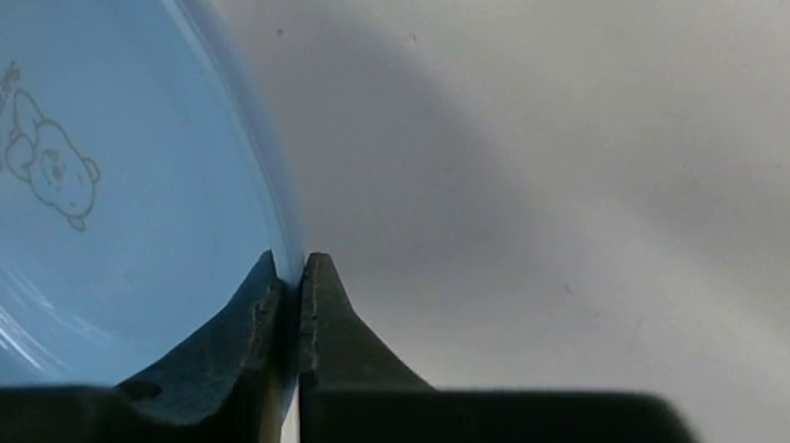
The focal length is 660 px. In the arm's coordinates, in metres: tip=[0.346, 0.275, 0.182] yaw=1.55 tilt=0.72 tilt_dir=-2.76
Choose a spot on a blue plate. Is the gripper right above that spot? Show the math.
Blue plate: pixel (34, 124)
Going straight down, the gripper lands at: (428, 150)
Offset right in the image ≈ -0.082 m
Offset up in the image ≈ 0.027 m
Image right, in the arm's axes = (cos(yaw), sin(yaw)) = (cos(1.55), sin(1.55)) = (0.021, 1.000)
Image up, in the arm's axes = (-sin(yaw), cos(yaw)) = (-1.000, 0.021)
Move = offset right × image right + offset up × image up = -0.082 × (0.021, 1.000) + 0.027 × (-1.000, 0.021) = (-0.029, -0.081) m
Target = tip + move = (0.346, 0.275) + (-0.029, -0.081) = (0.317, 0.194) m
Distance to move = √((-0.029)² + (-0.081)²) = 0.086 m
Lined up (within 0.02 m)? 0.086 ≥ 0.02, so no
